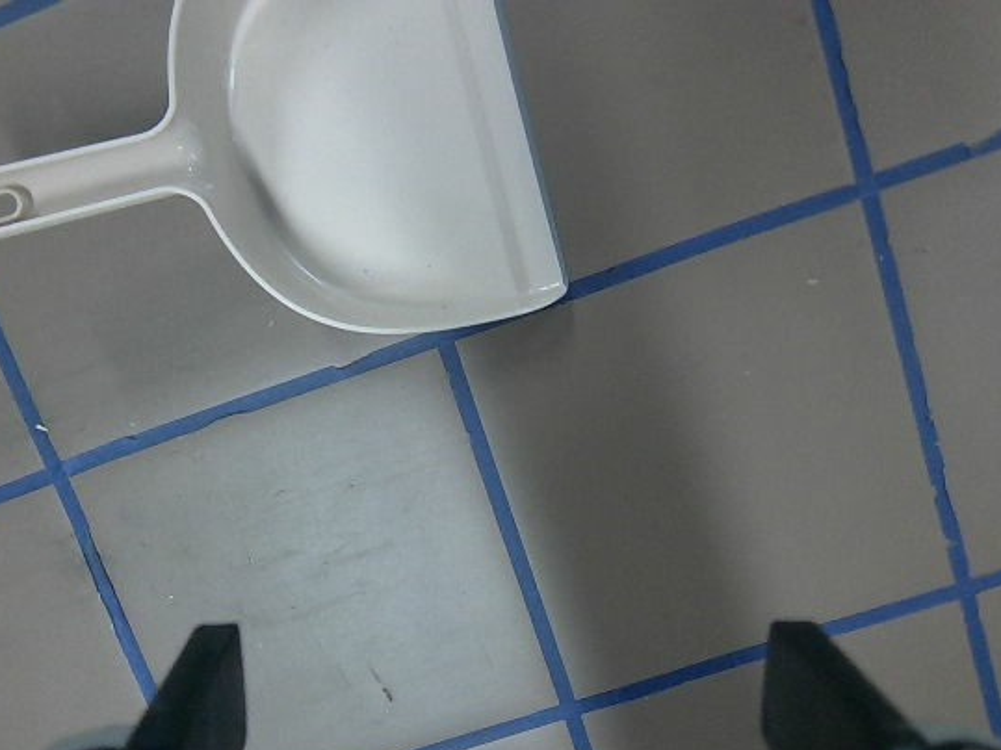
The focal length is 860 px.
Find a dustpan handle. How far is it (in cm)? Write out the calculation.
Pixel: (26, 195)
Endpoints: (43, 156), (59, 224)
Size in pixels = √((59 − 43)² + (224 − 156)²) = 70 px
True size ≈ 3.5 cm
Depth = focal length × true size ÷ size in pixels = 860 × 3.5 ÷ 70 = 43.0 cm
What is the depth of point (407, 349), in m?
0.491
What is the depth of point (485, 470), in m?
0.496
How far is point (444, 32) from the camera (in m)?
0.455
